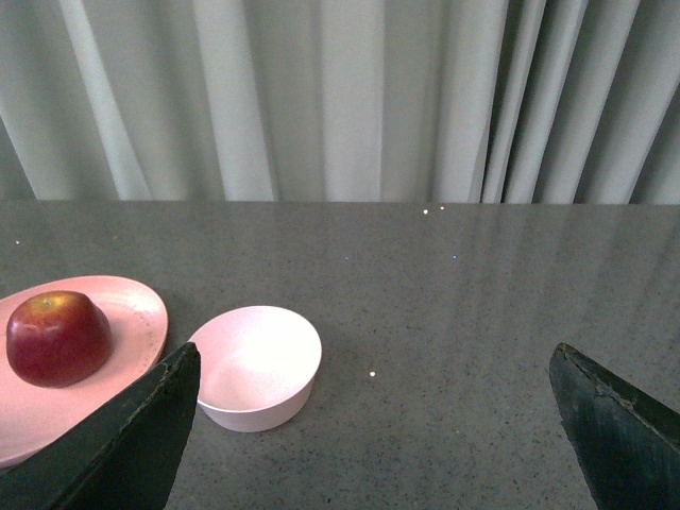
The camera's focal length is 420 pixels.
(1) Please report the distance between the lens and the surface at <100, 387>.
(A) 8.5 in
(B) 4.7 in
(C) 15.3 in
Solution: C
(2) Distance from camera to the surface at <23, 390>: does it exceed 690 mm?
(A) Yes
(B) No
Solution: B
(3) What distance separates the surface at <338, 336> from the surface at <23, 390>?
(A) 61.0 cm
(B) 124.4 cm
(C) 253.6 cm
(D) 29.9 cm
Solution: D
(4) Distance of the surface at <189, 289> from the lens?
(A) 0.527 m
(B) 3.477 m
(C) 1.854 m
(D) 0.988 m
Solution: A
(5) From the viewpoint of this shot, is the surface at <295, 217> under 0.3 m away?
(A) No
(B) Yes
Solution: A
